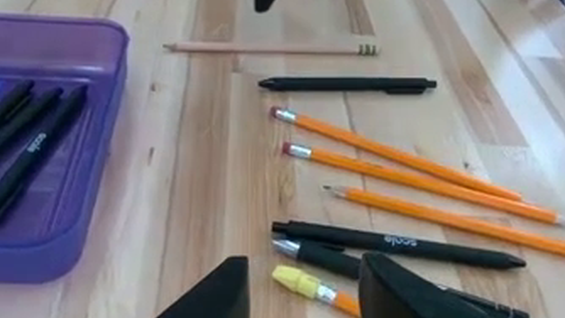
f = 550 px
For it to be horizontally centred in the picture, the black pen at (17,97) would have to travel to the right.
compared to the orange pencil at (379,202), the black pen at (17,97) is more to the left in this shot.
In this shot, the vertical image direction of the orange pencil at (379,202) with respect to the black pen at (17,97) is down.
